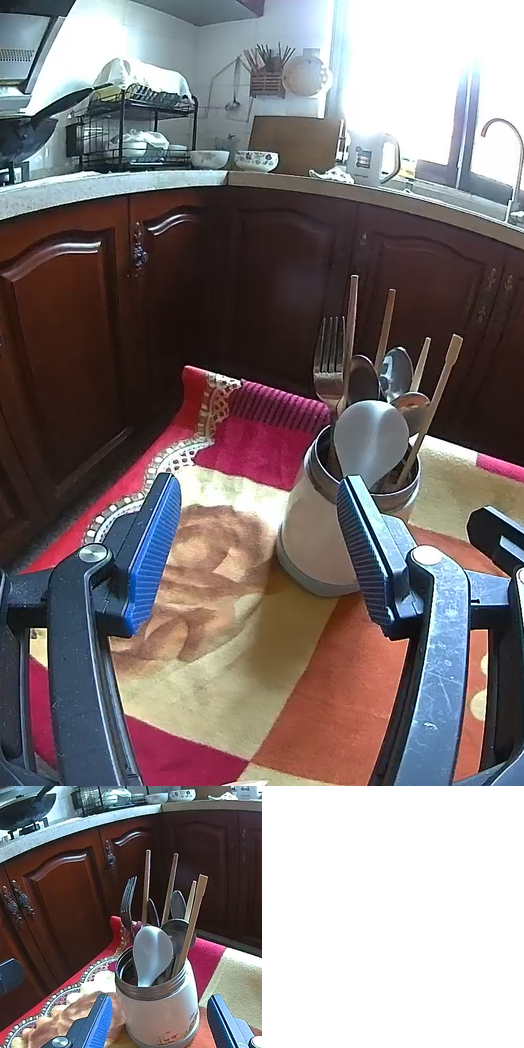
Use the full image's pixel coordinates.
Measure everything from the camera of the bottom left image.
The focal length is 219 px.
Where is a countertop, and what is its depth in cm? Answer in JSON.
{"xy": [84, 825], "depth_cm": 69.0}
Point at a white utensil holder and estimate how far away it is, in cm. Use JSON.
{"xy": [159, 1015], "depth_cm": 23.0}
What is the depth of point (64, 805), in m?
1.061
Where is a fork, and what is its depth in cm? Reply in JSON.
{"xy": [128, 906], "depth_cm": 25.3}
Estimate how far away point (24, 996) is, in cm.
73.2
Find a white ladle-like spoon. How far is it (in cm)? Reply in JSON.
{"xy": [151, 952], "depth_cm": 24.6}
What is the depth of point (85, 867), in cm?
78.5
